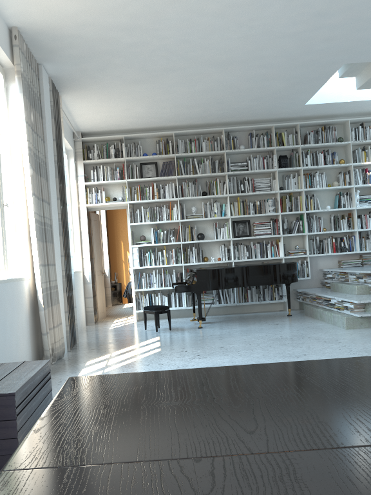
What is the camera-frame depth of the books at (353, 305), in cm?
713.0
